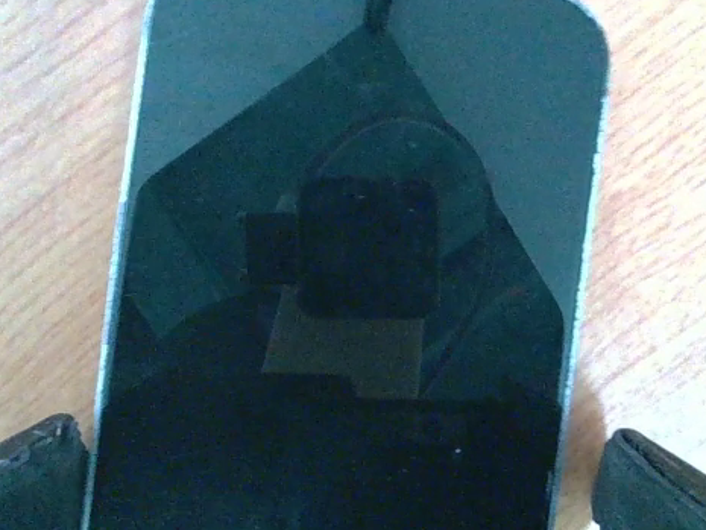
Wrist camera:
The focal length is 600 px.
Q: How far away does the phone at (353, 309) sit from the point where this was shot, in cm? Answer in JSON.
A: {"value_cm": 9.5}
Q: For this image, determine the depth of pixel (387, 189). In cm, please. Answer in JSON.
A: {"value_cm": 9.4}
Q: I want to know how far pixel (258, 476) is from the camera. In cm, please. Answer in JSON.
A: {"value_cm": 9.5}
Q: From the camera, how far is pixel (369, 330), in cm? Answer in JSON.
A: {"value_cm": 9.5}
Q: Pixel (693, 356) closer than pixel (28, 480)? Answer in JSON.
A: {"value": false}
Q: what is distance between pixel (395, 184) and the phone at (353, 309)
In cm, please. Answer in JSON.
A: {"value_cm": 2.1}
Q: Camera-to-pixel (336, 84) range, in cm? Answer in JSON.
A: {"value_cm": 9.3}
